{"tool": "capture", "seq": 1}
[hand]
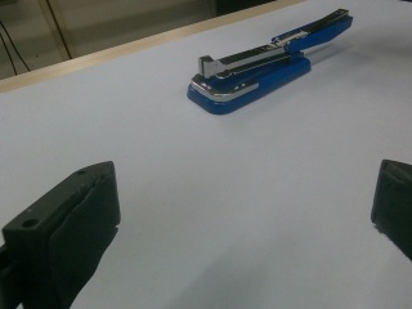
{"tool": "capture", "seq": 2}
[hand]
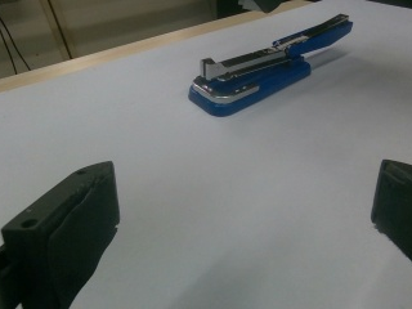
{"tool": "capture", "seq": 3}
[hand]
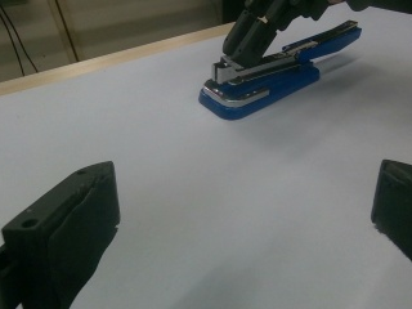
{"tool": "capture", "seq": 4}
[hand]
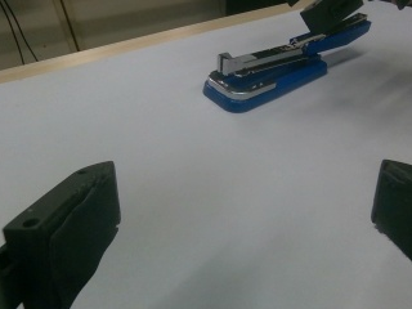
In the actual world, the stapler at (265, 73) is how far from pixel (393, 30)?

roughly 10.6 inches

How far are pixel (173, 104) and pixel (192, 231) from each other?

Around 5.3 inches, point to point.

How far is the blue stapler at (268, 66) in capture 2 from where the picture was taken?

Its depth is about 10.7 inches.

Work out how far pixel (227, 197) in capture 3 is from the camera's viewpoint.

Maybe 7.3 inches.

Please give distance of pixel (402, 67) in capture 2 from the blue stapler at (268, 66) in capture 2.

Roughly 6.4 inches.

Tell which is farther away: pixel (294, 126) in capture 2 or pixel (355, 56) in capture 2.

Pixel (355, 56) in capture 2 lies farther out.

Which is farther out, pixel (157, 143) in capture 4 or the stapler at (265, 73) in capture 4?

The stapler at (265, 73) in capture 4 is deeper.

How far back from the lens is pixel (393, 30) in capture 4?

Close to 15.3 inches.

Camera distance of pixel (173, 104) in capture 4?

About 10.1 inches.

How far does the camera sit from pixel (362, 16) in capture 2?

17.5 inches or so.

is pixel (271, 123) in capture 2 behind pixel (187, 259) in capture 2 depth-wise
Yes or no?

Yes.

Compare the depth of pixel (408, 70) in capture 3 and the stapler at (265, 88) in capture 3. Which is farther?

My answer is pixel (408, 70) in capture 3.

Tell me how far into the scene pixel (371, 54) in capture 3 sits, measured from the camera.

About 13.7 inches.

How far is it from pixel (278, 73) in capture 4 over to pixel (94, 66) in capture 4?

Approximately 8.1 inches.

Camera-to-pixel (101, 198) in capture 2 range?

Roughly 3.3 inches from the viewpoint.

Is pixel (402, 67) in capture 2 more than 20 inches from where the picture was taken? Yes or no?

No.

